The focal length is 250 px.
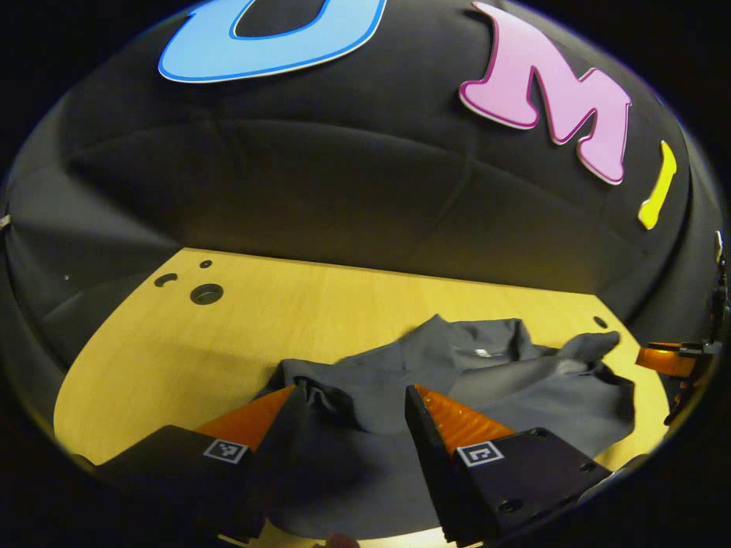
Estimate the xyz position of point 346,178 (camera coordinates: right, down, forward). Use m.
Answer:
(-0.023, -0.135, 0.291)

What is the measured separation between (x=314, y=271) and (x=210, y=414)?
290mm

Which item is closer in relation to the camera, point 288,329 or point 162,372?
point 162,372

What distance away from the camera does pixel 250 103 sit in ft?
0.649

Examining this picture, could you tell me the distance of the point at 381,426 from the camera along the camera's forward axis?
179 mm

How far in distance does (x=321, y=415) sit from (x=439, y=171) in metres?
0.332

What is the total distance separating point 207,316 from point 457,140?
16.11 inches

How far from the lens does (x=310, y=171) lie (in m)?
0.281

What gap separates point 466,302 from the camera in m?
0.392

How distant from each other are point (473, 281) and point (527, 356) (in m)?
0.212

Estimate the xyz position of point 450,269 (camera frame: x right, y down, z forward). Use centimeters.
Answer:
(14.9, -1.0, 41.9)

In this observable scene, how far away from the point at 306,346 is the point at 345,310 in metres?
0.087

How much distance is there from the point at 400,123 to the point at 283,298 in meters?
0.301

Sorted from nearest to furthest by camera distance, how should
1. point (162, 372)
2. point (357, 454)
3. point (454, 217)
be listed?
point (357, 454) < point (162, 372) < point (454, 217)

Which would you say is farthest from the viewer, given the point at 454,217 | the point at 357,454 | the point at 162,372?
the point at 454,217

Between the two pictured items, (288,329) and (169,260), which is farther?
(169,260)

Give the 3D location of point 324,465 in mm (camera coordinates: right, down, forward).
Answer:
(-31, 171, 139)

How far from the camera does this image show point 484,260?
39.5cm

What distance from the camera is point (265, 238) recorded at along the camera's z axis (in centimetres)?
37.3

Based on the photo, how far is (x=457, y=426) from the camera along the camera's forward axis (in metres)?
0.086

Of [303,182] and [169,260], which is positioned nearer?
[303,182]

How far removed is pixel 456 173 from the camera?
0.282 meters

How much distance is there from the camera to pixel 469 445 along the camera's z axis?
68 millimetres
